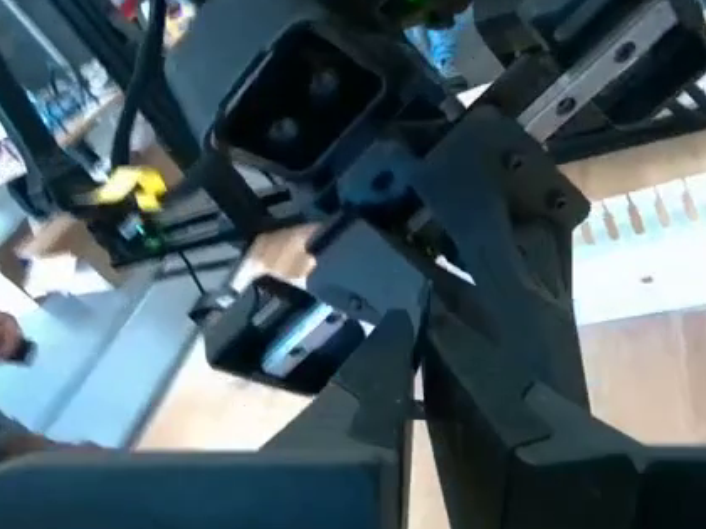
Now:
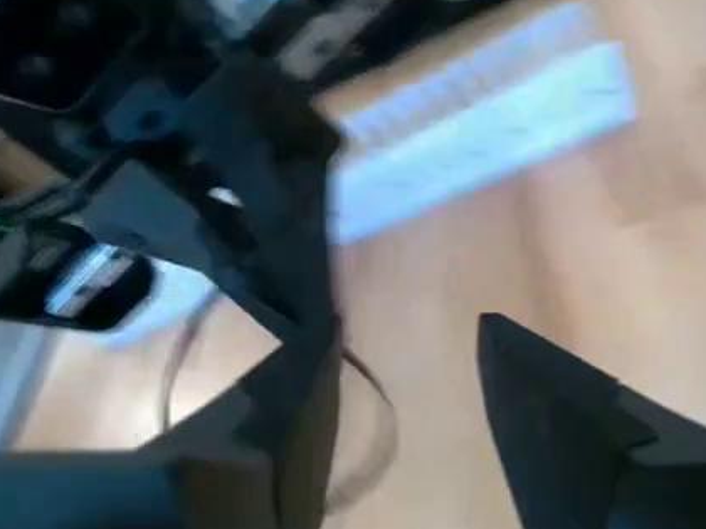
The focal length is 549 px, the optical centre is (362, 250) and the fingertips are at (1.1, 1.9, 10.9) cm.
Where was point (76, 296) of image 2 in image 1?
[290, 355]
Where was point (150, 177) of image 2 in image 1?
[380, 239]
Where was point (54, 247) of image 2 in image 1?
[275, 305]
